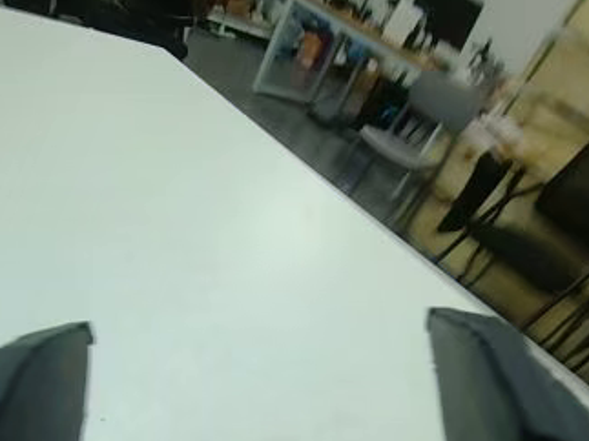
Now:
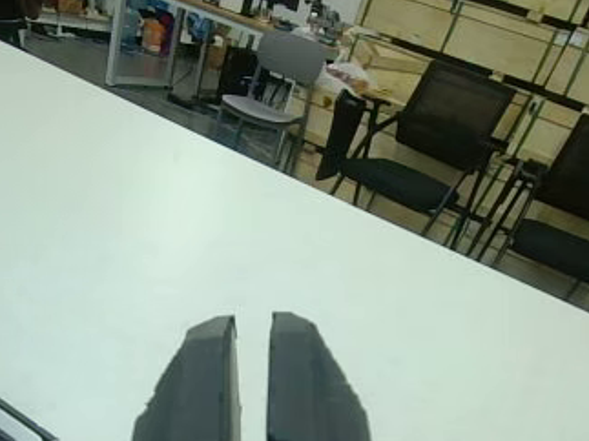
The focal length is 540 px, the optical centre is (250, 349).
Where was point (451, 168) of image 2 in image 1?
[588, 252]
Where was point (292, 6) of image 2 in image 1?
[457, 46]
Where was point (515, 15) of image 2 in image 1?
out of view
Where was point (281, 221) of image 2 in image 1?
[404, 312]
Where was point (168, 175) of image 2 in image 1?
[296, 235]
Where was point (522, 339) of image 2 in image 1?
out of view
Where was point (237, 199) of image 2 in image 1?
[362, 276]
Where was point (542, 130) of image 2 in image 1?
out of view
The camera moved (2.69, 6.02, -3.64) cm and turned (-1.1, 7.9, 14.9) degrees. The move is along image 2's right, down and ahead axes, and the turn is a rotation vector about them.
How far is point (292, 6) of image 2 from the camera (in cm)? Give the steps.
In image 1: (457, 46)
Lens distortion: small
With the camera's turn undone = (457, 46) rotated by (1.1, -7.9, -14.9) degrees = (295, 9)
Parallax in x = 295 - 292 = 3 px, too small to triangulate
Depth ≈ 350.1 cm
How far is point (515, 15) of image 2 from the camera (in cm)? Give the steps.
In image 1: out of view, so can't triangulate
Depth ≈ 269.0 cm
